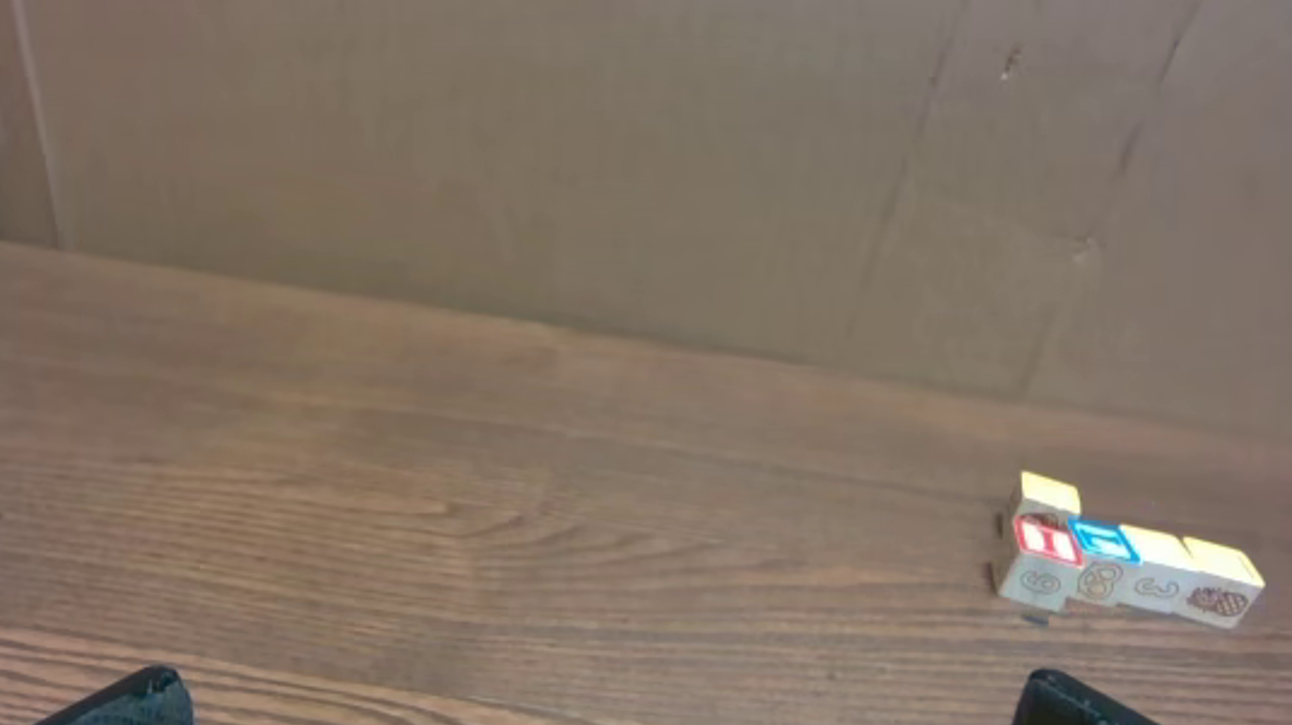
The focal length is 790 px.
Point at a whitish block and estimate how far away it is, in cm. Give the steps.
Position in the image: (1230, 586)
Edges: (1209, 622), (1228, 547)
Size in pixels = √((1228 − 1209)² + (622 − 547)²) = 77 px
Physical size ≈ 4.0 cm
Distance = focal length × physical size ÷ size in pixels = 790 × 4.0 ÷ 77 = 41.0 cm
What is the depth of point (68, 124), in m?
0.595
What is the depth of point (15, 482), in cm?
36.9
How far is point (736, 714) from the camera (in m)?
0.309
